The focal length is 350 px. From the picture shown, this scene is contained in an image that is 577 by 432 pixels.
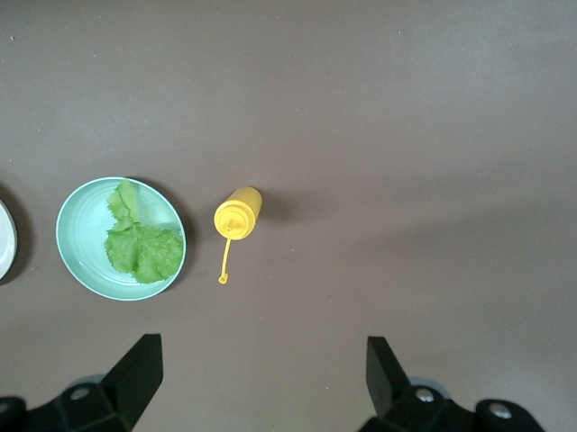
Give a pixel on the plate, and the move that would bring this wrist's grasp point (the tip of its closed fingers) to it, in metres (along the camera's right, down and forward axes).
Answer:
(81, 239), offset (-0.323, -0.024, 0.388)

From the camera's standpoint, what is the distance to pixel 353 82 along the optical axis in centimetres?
50.4

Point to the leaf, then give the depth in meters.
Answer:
[140, 248], 0.545 meters

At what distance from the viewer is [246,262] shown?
0.568 meters

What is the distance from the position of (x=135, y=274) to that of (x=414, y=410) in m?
0.541

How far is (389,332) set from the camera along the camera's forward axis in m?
0.595

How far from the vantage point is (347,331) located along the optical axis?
595mm

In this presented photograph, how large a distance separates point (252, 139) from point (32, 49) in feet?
1.114

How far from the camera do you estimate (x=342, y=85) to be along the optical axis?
0.505 meters

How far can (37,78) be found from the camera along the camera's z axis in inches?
19.88

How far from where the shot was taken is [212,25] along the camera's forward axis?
1.601 feet

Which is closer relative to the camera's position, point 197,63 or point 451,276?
point 197,63

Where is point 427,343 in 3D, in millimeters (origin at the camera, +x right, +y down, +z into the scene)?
(237, 218, 600)

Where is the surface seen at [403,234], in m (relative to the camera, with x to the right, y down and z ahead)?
(0.180, 0.027, 0.555)

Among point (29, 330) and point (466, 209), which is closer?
point (466, 209)

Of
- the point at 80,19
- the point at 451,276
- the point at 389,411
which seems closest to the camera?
the point at 389,411

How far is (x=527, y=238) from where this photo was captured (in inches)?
21.90

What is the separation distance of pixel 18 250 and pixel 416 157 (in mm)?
654

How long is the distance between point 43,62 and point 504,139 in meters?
0.689
